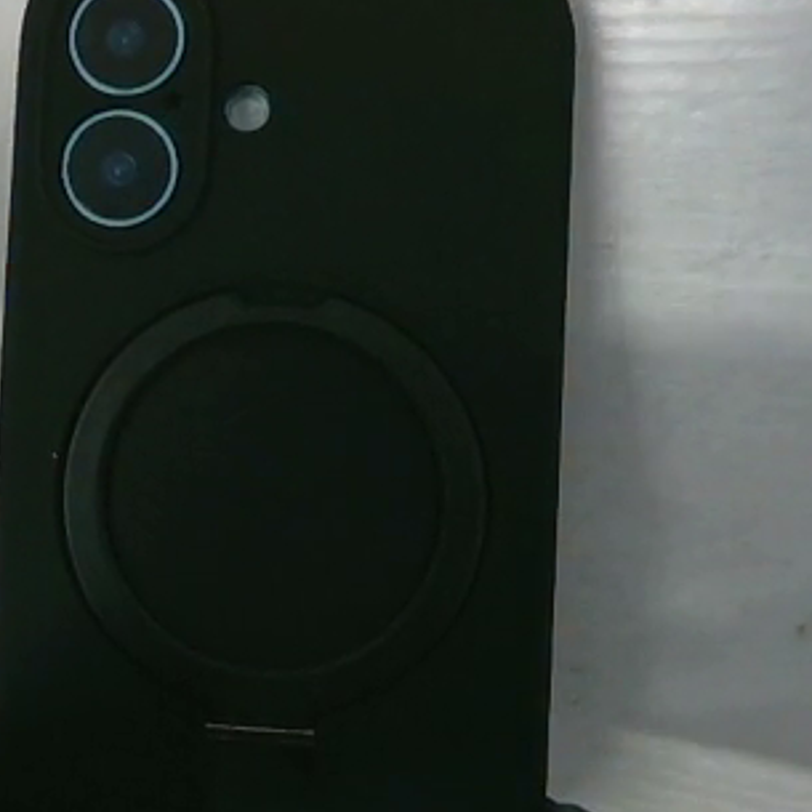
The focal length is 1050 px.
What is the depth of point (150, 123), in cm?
12.7
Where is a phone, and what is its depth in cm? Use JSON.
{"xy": [275, 549], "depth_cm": 12.9}
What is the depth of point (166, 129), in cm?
12.7
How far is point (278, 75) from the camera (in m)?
0.127
